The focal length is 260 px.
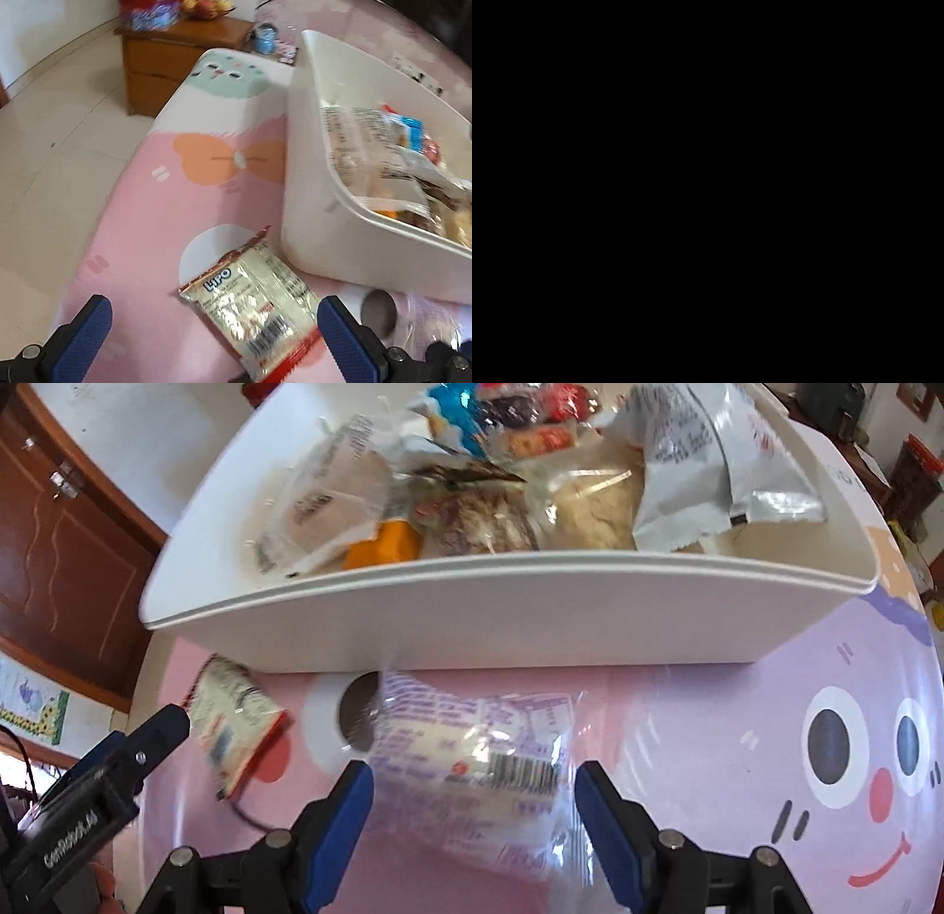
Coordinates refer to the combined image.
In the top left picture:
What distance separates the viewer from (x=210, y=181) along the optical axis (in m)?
0.195

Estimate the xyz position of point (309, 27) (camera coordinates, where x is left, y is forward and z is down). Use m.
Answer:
(-0.390, 1.106, -0.851)

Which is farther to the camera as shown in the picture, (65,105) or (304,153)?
(65,105)

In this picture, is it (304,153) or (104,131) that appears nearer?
(304,153)

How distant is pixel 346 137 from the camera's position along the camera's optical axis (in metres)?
0.180

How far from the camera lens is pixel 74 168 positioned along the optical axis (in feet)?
3.121

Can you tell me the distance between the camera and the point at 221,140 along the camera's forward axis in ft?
0.737

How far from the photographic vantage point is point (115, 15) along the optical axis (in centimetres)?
195.8

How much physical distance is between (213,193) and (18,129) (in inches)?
58.85

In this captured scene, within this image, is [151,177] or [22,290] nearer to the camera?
[151,177]

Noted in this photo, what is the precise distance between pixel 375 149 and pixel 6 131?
5.441ft

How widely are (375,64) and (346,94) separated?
57mm

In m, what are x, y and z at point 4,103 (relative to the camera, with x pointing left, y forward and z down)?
(1.499, 1.145, -0.674)

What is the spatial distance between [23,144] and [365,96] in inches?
56.09

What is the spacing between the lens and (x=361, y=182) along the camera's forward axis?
166mm

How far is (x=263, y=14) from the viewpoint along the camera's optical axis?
43.87 inches

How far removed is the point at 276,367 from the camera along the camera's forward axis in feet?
0.389

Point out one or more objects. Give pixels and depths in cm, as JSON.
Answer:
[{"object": "Lipo snack packet", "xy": [256, 308], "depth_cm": 13.1}, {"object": "fruit bowl", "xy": [205, 4], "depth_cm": 86.6}, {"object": "white bin", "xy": [311, 177], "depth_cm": 12.4}, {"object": "wooden cabinet", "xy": [171, 55], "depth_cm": 89.4}, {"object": "red tin", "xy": [150, 8], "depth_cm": 73.2}]
